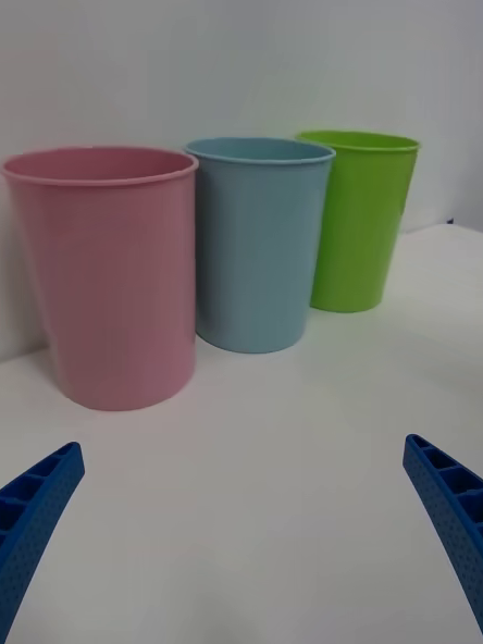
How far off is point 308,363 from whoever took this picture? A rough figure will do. The depth is 500mm.
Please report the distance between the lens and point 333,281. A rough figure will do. Somewhere near 586mm.
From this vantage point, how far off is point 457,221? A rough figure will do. Depth: 987mm.
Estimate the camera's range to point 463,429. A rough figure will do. Maybe 405mm.
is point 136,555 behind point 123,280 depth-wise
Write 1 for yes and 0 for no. 0
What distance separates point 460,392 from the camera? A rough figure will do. About 454mm from the camera.
